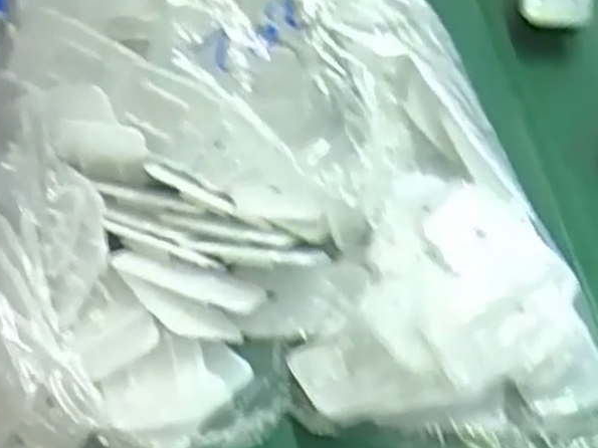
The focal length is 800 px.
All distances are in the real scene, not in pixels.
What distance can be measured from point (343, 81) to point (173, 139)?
89mm

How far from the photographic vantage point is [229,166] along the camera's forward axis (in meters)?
0.398

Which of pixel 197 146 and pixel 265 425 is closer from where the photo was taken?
pixel 265 425

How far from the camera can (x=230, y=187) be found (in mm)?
395

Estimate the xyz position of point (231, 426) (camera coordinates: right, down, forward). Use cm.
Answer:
(-2.8, 8.2, 32.2)

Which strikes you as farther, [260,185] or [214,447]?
[260,185]

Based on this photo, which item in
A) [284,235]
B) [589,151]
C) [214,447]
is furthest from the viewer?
[589,151]

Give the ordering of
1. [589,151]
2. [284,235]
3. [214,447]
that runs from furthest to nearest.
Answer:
[589,151], [284,235], [214,447]

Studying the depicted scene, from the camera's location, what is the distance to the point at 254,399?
0.337m

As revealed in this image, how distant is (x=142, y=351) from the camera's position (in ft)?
1.078

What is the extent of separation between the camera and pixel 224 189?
0.389 meters

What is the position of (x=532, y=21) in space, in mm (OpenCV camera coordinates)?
(141, -123, 501)

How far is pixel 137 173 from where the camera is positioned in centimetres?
40.1

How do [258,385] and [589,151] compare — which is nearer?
[258,385]

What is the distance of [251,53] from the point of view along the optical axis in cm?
41.0

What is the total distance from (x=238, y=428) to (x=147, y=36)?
216 mm

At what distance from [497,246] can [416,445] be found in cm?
9.9

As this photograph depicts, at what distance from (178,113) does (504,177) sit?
0.164 metres

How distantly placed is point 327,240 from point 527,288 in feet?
0.325

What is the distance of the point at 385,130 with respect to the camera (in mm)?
401

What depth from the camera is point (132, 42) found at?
42.1 centimetres

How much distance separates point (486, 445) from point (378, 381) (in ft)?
0.167

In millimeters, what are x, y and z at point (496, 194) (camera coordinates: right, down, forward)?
(94, -14, 391)
